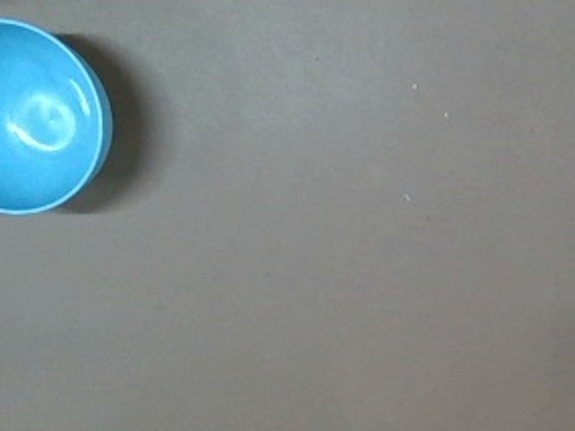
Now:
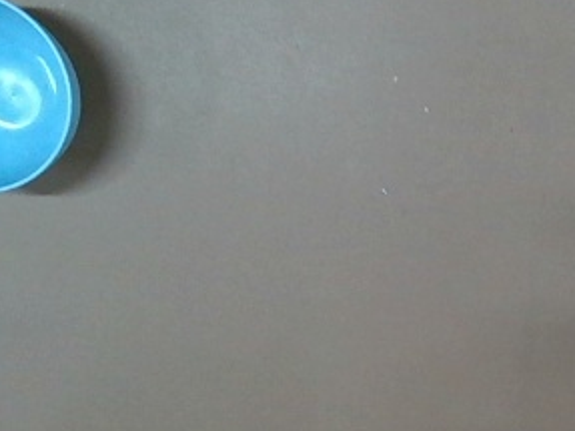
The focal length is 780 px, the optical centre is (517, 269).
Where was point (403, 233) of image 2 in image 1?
[428, 239]
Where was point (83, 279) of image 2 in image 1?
[121, 294]
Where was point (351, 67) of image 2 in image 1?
[371, 76]
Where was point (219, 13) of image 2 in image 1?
[241, 29]
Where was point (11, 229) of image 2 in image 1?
[52, 247]
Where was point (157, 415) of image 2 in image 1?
[196, 424]
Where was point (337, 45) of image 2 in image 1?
[356, 55]
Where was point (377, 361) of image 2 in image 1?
[407, 367]
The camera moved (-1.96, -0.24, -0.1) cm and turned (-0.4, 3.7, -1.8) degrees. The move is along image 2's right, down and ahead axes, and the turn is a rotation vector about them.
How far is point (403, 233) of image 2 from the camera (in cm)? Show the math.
Match in image 1: (428, 239)
Lens distortion: small
Without the rotation = (428, 239) rotated by (0.4, -3.7, 1.8) degrees = (378, 230)
Shift in x = 378 - 403 = -25 px
Pixels from centre = 378 - 517 = -139 px
Depth = (focal length × move right - pixels from centre × move ahead) / shift = (780 × (-1.96) - (-139) × (-0.1)) / (-25) = (-1528.8 - 13.9) / (-25) = -1542.7 / (-25) = 61.7 cm
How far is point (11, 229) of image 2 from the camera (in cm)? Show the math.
Match in image 1: (52, 247)
Lens distortion: too large to triangulate
Depth ≈ 58.5 cm
